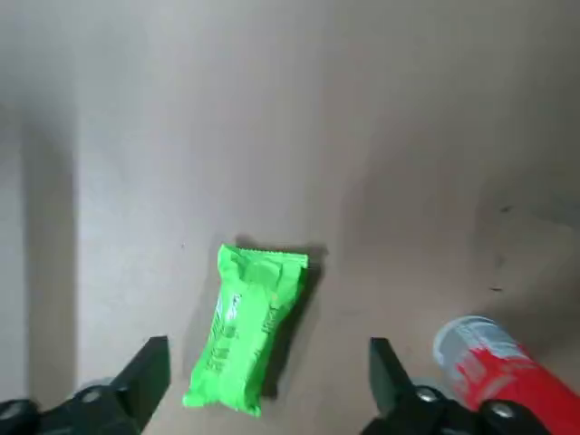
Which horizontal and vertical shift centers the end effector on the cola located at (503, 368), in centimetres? right by 12.4 cm and down by 3.1 cm
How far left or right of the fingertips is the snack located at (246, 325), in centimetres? left by 2.0 cm
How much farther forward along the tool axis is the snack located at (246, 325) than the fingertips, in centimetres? about 6.2 cm
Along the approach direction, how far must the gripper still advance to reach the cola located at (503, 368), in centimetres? about 3.2 cm
